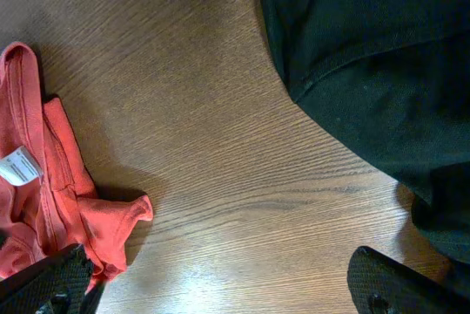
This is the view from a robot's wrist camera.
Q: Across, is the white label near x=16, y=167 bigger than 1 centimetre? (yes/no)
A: Yes
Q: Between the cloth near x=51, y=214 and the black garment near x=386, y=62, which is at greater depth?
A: cloth
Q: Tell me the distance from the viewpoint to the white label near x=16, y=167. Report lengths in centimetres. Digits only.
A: 25.5
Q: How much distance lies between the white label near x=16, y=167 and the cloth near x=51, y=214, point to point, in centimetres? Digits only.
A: 5.4
